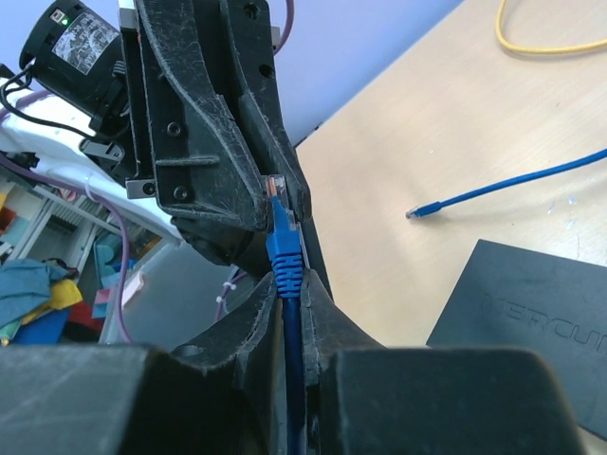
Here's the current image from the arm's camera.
Identify the one closer to the camera: pixel [282, 257] or pixel [499, 354].
=> Pretty sure it's pixel [499, 354].
Distance of pixel [355, 73] relative to pixel [240, 276]?
=> About 41.0 cm apart.
Along the viewing direction, how far away is pixel [514, 164]?
=> Estimated at 35.1 cm.
How far is pixel [499, 354] from pixel [293, 261]?
=> 9.3 cm or so.
From this vantage point, how far off is pixel [355, 73]?
=> Around 67.0 cm.
